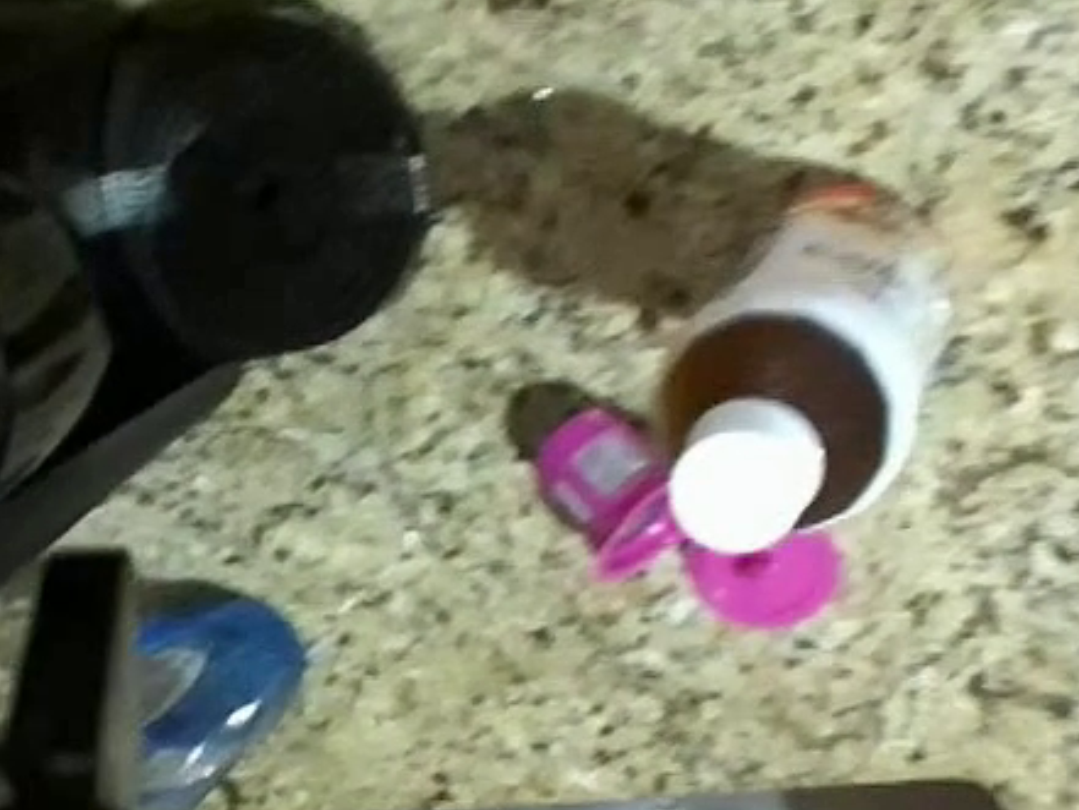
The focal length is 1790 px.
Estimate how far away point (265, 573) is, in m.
0.736
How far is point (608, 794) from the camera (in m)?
0.721
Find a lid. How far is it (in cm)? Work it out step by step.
Position in the image: (745, 473)
Edge pixels: (710, 550), (782, 405)
Size in pixels = sqrt((782 - 710)^2 + (550 - 405)^2) = 162 px
Physical size ≈ 3.9 cm
Distance from the camera = focal length * physical size / size in pixels = 1790 * 3.9 / 162 = 43.1 cm
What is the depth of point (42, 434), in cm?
46.8
